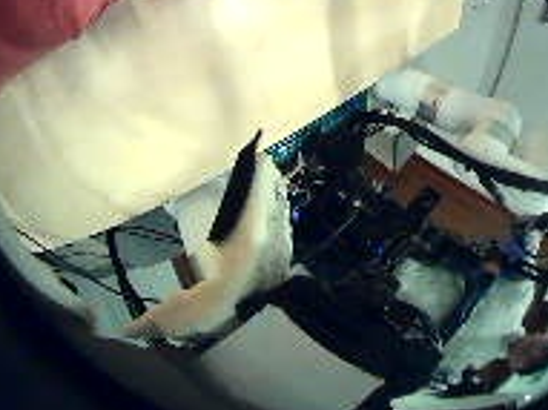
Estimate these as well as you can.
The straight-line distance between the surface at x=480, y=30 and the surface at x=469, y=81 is 339 mm.
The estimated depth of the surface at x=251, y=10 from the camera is 157 mm.
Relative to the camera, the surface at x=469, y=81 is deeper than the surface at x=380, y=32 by 539 mm.
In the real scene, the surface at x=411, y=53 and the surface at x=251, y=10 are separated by 388 mm, point to point.
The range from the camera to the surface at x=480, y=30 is 488 mm.
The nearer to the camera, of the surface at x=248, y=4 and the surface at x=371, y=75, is the surface at x=248, y=4.
